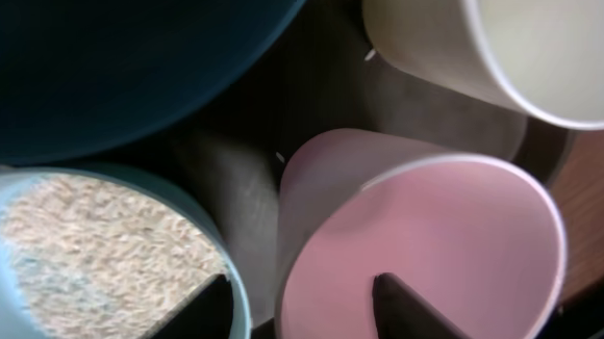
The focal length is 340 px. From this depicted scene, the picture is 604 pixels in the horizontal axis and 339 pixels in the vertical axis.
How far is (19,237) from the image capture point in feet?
0.452

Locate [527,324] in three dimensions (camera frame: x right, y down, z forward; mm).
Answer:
(63, 44, 94)

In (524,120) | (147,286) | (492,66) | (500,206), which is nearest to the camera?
(492,66)

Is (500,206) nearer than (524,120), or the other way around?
(500,206)

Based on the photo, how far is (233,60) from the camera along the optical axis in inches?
3.81

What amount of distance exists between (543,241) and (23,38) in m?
0.182

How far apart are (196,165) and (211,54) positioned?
5.6cm

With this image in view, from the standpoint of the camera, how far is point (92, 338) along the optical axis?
6.07 inches

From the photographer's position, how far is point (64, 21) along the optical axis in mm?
123

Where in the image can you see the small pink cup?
[433, 243]

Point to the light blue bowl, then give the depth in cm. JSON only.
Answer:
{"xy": [120, 250], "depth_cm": 14.3}

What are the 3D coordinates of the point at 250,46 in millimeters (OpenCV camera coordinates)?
(-15, -35, 96)

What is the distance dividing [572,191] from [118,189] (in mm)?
235

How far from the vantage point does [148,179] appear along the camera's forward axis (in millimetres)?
129

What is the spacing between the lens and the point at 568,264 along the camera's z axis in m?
0.208

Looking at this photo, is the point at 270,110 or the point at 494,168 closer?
the point at 494,168

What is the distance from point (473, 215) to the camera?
0.368ft

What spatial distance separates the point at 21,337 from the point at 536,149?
0.257m

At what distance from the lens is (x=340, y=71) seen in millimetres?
146
